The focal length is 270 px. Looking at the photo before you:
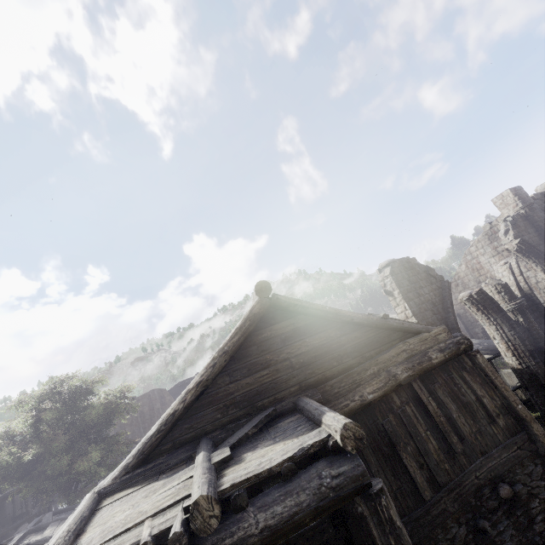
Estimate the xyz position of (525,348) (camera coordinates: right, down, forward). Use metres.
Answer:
(11.42, 3.43, 12.28)

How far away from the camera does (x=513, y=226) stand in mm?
17062

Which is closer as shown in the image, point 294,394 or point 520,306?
point 294,394

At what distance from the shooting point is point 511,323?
1266 cm

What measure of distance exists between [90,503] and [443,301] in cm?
1308

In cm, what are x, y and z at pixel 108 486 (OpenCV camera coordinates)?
(-317, 414, 527)

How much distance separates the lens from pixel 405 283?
11469 millimetres

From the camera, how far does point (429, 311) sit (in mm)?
11250

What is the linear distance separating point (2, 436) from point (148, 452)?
2154cm

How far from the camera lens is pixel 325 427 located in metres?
4.59

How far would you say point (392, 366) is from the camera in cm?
686

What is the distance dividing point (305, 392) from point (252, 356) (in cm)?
151

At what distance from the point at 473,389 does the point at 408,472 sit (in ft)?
8.75

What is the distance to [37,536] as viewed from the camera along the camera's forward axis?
12.1 metres

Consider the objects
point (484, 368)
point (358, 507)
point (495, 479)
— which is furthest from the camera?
point (484, 368)

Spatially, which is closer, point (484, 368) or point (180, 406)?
point (180, 406)

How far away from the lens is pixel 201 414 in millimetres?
6012

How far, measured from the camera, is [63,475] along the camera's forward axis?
54.4 feet

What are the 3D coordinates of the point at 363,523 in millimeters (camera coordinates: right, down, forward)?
(1728, 4778, 5191)

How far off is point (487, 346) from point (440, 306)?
769cm

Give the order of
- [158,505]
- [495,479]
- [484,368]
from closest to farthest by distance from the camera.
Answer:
[158,505] < [495,479] < [484,368]

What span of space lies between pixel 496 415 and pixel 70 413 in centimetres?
2429

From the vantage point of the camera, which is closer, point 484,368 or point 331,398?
point 331,398
